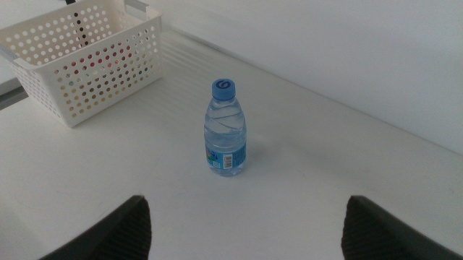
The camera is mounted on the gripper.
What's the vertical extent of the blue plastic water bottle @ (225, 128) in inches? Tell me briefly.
It's 6.7 in tall.
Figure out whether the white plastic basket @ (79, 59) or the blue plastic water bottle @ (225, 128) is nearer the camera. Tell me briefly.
The nearer one is the blue plastic water bottle.
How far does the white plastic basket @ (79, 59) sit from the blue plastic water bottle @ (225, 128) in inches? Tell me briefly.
Estimated: 11.0 in.
